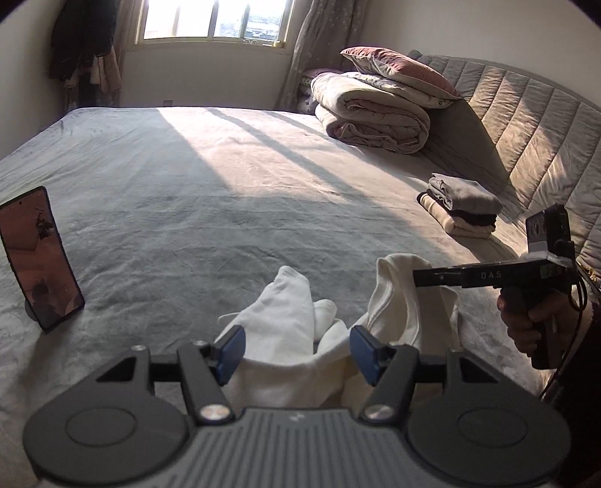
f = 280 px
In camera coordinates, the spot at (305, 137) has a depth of 106.3 centimetres.
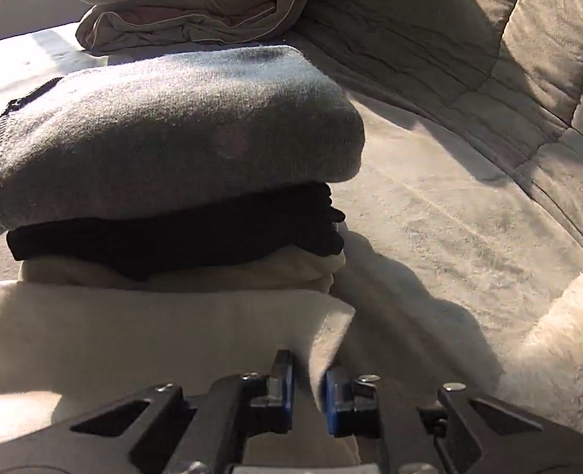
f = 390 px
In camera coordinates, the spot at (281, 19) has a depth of 72.2 centimetres.
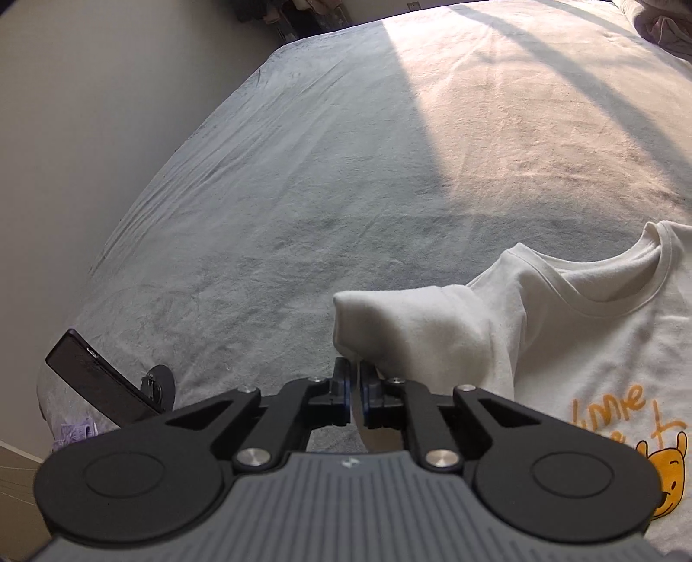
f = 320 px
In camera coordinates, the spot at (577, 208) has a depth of 23.2 centimetres.
